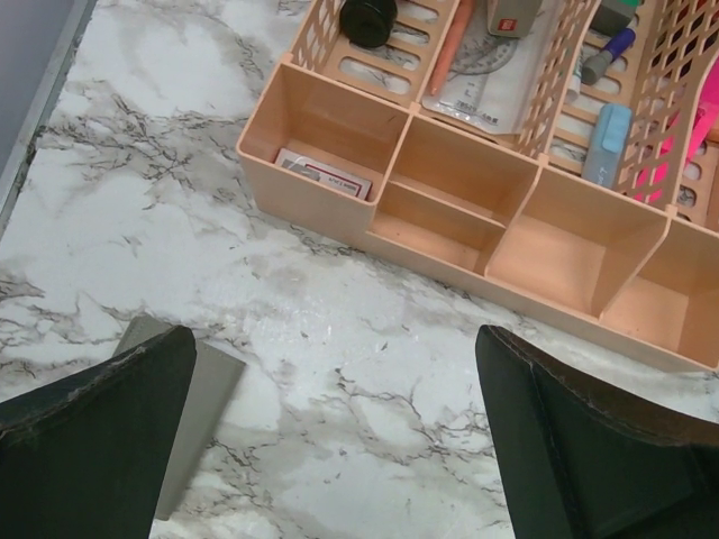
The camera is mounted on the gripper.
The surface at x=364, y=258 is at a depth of 350 mm.
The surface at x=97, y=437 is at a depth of 91 mm.
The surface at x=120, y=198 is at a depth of 347 mm.
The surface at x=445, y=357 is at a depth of 337 mm.
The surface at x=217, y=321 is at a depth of 332 mm.
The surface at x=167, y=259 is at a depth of 339 mm.
